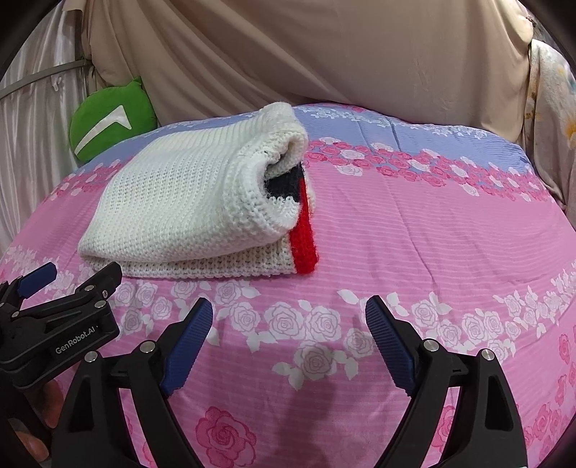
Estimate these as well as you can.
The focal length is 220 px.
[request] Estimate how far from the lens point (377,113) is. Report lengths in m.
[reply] 0.489
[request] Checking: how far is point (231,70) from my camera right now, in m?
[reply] 0.463
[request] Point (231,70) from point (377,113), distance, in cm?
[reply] 41.2
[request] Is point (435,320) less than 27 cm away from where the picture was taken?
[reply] Yep.
